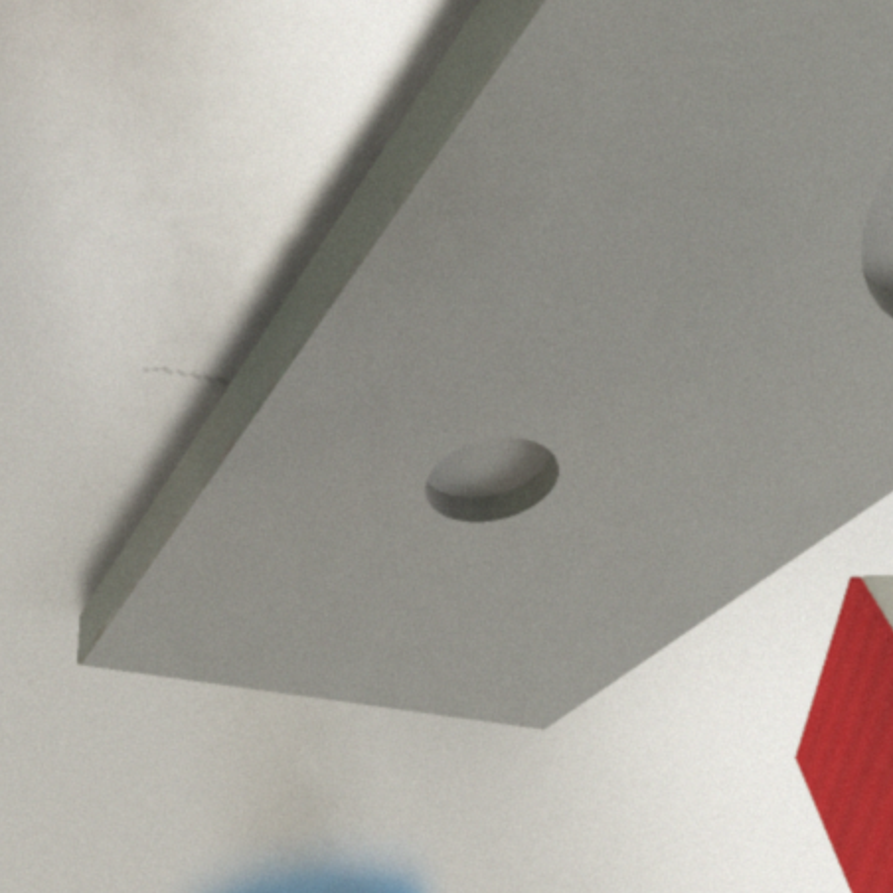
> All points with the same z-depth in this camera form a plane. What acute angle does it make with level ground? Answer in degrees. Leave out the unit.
51
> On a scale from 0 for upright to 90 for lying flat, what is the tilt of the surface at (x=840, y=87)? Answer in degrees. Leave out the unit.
90
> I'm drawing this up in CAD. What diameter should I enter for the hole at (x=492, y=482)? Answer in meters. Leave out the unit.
0.018
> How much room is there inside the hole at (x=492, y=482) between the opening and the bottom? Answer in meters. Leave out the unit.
0.004
